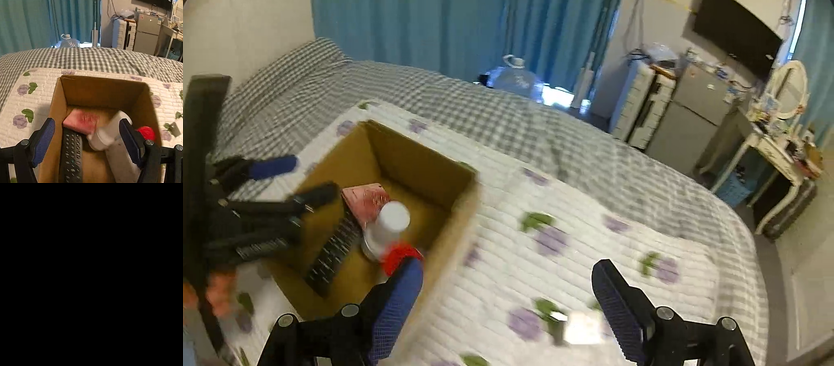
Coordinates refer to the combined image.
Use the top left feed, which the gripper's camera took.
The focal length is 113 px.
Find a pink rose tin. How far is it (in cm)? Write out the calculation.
Pixel: (81, 123)
Opposite edges: (67, 115), (96, 126)
Size in pixels = sqrt((96 - 67)**2 + (126 - 115)**2) = 31 px
Physical size ~ 7.3 cm
Depth = focal length * physical size / size in pixels = 113 * 7.3 / 31 = 26.6 cm
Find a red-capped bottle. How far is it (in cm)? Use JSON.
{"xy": [146, 133], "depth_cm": 16.2}
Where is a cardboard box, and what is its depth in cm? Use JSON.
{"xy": [105, 92], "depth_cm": 25.1}
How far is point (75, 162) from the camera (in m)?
0.20
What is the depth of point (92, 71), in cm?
37.4
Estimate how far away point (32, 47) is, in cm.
134.6
